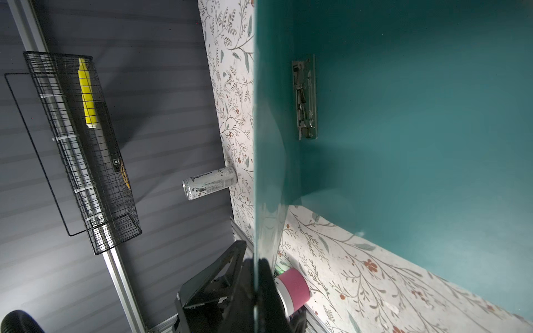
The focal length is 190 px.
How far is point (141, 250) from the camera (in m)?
0.593
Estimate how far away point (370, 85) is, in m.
0.180
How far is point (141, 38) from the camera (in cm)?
50.6
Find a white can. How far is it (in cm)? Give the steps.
Pixel: (215, 181)
Edges: (184, 190), (236, 173)
Apparent size = sqrt((236 - 184)^2 + (190 - 173)^2) = 55 px
Real size ≈ 14.6 cm
Distance from the camera = focal length * real size / apparent size = 190 * 14.6 / 55 = 50.4 cm
